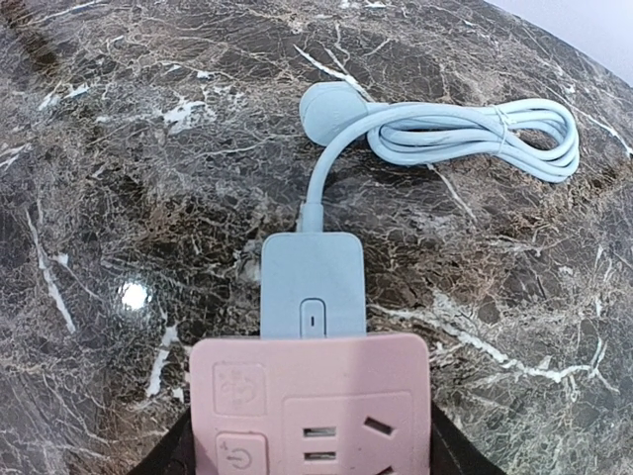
Query: Compare the depth of the point at 445,422 and the point at 399,97; which is closer to the camera? Reply in plain English.
Result: In the comparison between the point at 445,422 and the point at 399,97, the closer to the camera is the point at 445,422.
Query: Which is the far one, the point at 75,341 or the wide pink socket block located at 312,391? Reply in plain English.
Result: As for the point at 75,341 and the wide pink socket block located at 312,391, the farther away is the point at 75,341.
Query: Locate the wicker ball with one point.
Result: I can't answer that: there isn't a wicker ball in the photo.
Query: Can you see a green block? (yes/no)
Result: no
